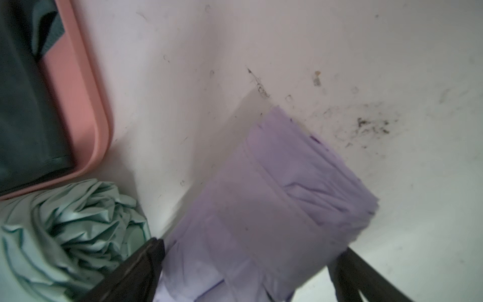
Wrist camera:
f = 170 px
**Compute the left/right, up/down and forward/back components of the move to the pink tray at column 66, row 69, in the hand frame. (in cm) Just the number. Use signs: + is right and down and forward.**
(-13.9, -8.1, +8.0)

